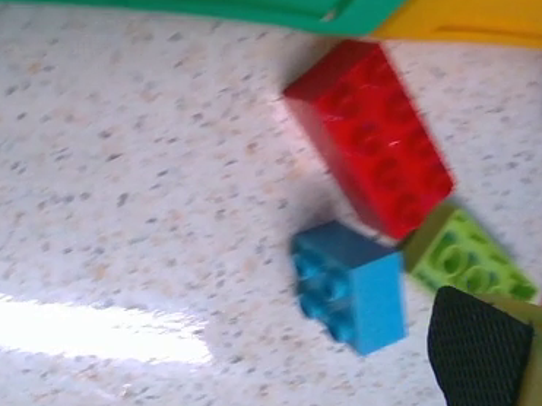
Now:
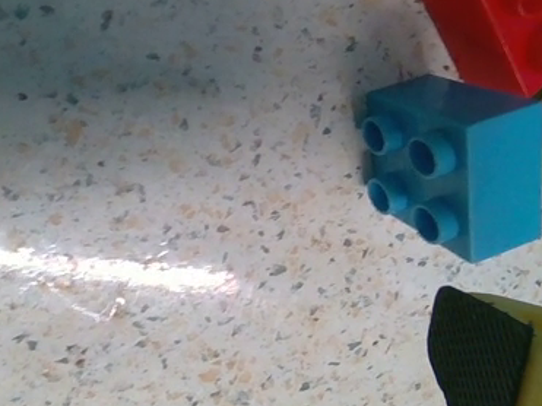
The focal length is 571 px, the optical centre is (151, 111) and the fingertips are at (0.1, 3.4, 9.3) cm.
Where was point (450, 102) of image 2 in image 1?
[343, 249]
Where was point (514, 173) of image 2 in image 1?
[383, 297]
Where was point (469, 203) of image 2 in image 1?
[356, 318]
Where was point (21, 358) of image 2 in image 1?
out of view
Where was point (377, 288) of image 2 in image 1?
[308, 369]
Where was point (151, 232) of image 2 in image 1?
[149, 337]
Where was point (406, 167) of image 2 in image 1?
[320, 289]
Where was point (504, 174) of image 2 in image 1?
[377, 299]
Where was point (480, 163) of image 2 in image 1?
[361, 292]
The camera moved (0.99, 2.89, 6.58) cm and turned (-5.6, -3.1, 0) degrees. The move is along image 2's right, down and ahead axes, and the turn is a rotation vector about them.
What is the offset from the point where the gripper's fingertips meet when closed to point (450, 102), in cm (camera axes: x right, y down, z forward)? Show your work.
Same point in image 1: (343, 249)
Lens distortion: small
Without the rotation = (343, 249) rotated by (5.6, 3.1, 0) degrees = (374, 193)
Parallax in y = 193 − 102 = 91 px
Pixels from centre = 193 − 111 = 82 px
Depth = (focal length × move down − pixels from centre × move ahead) ÷ parallax = (571 × 2.89 − 82 × 6.58) ÷ 91 = (1650.19 − 539.56) ÷ 91 = 1110.63 ÷ 91 = 12.2 cm
Right of the camera = (x − centre x) × depth ÷ focal length = (450 − 151) × 12.2 ÷ 571 = 6.4 cm
Down from the camera = (y − centre y) × depth ÷ focal length = (102 − 111) × 12.2 ÷ 571 = -0.2 cm
From the fingertips = (right, down, depth) − fingertips = (6.4, -0.2, 12.2) − (0.1, 3.4, 9.3) = (6.3, -3.6, 2.9) cm
Between the fingers? no
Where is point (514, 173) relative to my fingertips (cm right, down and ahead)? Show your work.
Same point in image 1: (383, 297)
Lens distortion: small
Without the rotation = (383, 297) rotated by (5.6, 3.1, 0) degrees = (413, 241)
Parallax in x = 413 − 514 = -101 px
Pixels from centre = 413 − 151 = 262 px
Depth = (focal length × move right − pixels from centre × move ahead) ÷ parallax = (571 × 0.99 − 262 × 6.58) ÷ (-101) = (565.29 − 1723.96) ÷ (-101) = -1158.67 ÷ (-101) = 11.5 cm
Right of the camera = (x − centre x) × depth ÷ focal length = (514 − 151) × 11.5 ÷ 571 = 7.3 cm
Down from the camera = (y − centre y) × depth ÷ focal length = (173 − 111) × 11.5 ÷ 571 = 1.2 cm
From the fingertips = (right, down, depth) − fingertips = (7.3, 1.2, 11.5) − (0.1, 3.4, 9.3) = (7.2, -2.2, 2.2) cm
Between the fingers? no
